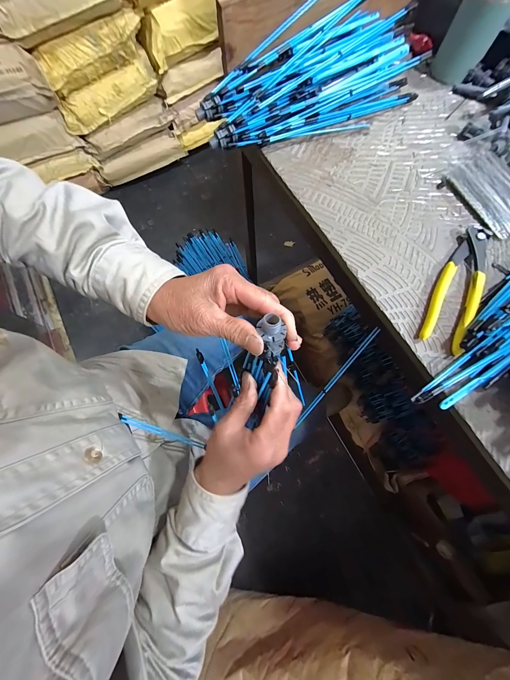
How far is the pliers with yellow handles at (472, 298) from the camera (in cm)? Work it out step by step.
Endpoints: (472, 226), (427, 339)
Physical size ≈ 14.0 cm
Size in the image = √((472 − 427)² + (339 − 226)²) = 122 px
Focal length ≈ 260 px
Distance = focal length × physical size ÷ size in the image = 260 × 14.0 ÷ 122 = 29.8 cm
